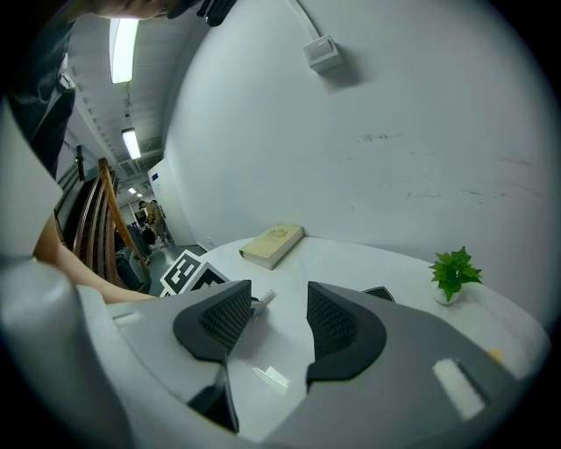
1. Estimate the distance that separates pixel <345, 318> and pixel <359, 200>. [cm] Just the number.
37.3
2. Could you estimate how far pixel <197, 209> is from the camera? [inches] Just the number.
60.6
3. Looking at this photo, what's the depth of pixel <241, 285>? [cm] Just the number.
8.8
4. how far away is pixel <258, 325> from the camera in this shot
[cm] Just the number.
23.4
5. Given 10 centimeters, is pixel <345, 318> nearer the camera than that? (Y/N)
Y
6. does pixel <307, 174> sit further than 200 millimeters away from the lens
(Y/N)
Y
